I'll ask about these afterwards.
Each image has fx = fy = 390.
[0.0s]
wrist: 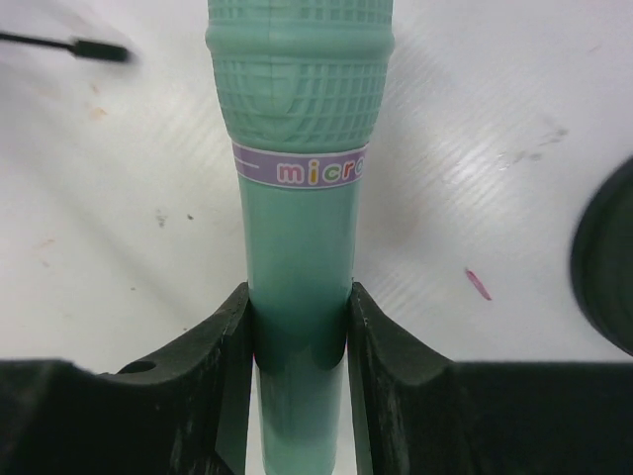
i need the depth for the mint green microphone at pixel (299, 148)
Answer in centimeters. 9 cm
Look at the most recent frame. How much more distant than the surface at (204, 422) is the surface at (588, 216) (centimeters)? 10 cm
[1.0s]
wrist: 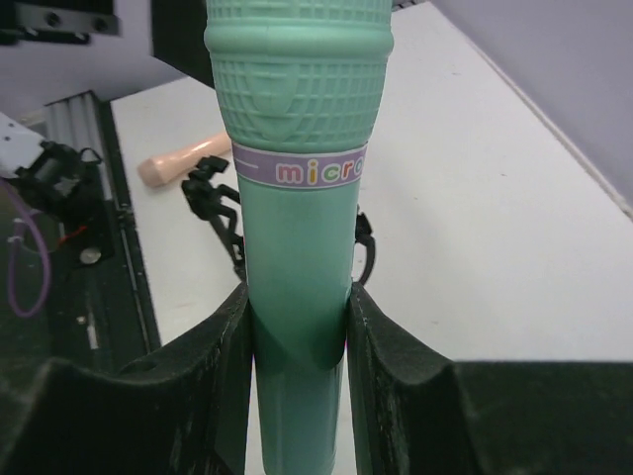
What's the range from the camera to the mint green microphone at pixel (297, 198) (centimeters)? 10 cm
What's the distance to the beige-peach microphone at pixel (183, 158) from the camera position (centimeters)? 64 cm
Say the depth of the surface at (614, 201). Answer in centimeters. 59 cm
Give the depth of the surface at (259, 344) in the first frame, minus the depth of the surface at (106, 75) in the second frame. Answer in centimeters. -63 cm
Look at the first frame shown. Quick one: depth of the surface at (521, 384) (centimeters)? 3 cm
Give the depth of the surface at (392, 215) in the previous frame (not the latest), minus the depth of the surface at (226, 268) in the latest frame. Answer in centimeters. -39 cm
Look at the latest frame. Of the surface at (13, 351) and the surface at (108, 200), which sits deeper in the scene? the surface at (108, 200)
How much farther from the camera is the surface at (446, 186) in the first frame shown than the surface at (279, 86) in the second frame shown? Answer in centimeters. 9 cm
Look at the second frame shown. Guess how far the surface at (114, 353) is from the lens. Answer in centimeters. 53 cm
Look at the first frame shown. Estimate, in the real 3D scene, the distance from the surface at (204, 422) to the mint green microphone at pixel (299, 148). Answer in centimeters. 6 cm
